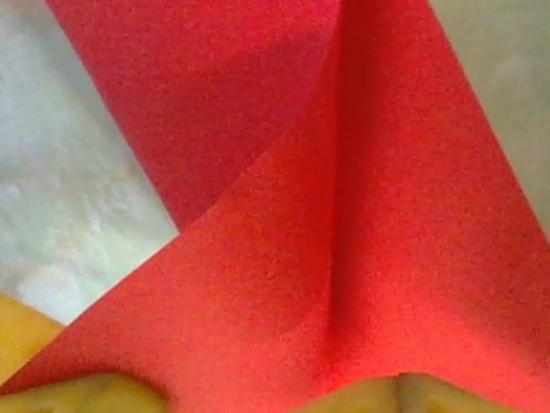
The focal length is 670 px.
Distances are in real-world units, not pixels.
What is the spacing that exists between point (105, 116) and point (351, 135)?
9.7 cm

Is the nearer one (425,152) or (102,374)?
(425,152)

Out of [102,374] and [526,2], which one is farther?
[102,374]

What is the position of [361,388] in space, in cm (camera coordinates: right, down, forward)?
(1.1, 2.3, 8.7)

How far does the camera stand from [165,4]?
0.128 meters

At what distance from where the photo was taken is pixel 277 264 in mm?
116

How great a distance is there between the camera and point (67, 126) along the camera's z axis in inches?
8.13

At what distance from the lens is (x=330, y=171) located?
108 millimetres

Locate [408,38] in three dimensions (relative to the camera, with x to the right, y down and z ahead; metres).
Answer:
(0.017, -0.022, 0.084)

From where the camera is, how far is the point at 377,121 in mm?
95

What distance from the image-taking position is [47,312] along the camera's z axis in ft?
1.182

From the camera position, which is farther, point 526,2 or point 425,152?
point 425,152

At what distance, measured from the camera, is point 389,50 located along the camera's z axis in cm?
8.7

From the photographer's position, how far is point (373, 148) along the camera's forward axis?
0.099 metres

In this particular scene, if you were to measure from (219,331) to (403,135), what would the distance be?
4.9 centimetres

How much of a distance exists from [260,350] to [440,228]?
46 millimetres

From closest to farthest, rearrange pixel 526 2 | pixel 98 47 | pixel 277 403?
pixel 526 2 → pixel 277 403 → pixel 98 47

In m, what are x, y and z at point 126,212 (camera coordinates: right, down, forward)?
(-0.042, 0.001, 0.202)

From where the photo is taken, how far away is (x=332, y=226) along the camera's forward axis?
115 mm

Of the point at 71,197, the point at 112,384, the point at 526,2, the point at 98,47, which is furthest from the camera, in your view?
the point at 71,197

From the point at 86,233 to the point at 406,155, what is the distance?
170mm

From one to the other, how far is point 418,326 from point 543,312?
26mm

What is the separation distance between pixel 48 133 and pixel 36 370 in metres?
0.128
